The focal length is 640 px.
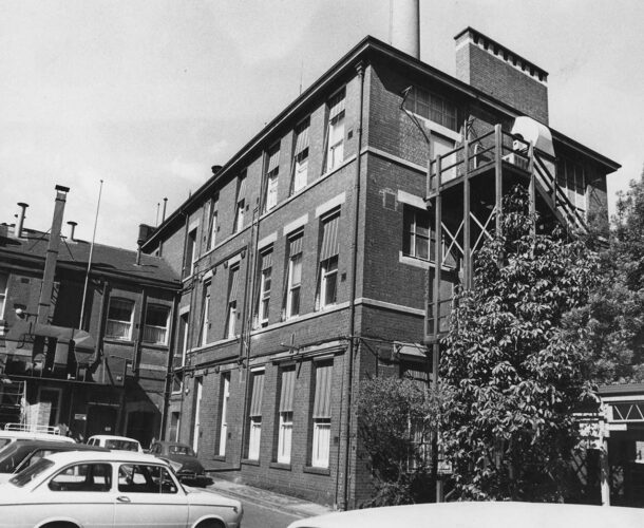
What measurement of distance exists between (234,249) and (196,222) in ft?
19.7

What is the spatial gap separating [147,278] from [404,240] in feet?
52.4

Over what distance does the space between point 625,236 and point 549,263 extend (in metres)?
5.85

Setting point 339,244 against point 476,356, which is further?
point 339,244

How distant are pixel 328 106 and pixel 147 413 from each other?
657 inches

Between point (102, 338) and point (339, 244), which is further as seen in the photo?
point (102, 338)

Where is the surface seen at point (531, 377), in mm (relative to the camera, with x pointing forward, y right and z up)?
(9547, 3151, -1706)

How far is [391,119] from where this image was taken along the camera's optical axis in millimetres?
18078

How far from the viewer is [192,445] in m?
25.1

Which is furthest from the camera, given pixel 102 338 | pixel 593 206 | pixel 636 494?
pixel 102 338

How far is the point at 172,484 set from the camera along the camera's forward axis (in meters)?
8.99

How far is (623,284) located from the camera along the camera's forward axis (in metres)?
14.6

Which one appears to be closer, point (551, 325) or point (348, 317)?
point (551, 325)

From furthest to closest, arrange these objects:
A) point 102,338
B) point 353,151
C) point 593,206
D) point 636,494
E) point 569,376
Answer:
point 102,338, point 593,206, point 353,151, point 636,494, point 569,376

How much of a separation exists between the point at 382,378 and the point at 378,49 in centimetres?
902

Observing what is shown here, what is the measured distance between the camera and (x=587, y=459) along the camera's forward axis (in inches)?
616

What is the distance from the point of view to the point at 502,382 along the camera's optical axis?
968 cm

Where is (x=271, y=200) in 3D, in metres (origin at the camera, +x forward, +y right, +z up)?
(22.73, -1.80, 2.29)

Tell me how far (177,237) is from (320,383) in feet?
57.4

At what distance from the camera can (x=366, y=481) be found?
15.2 m

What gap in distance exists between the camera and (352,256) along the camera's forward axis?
54.9 ft

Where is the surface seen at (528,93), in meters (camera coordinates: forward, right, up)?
(23.25, 7.56, 6.24)

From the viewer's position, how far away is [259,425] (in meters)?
20.4
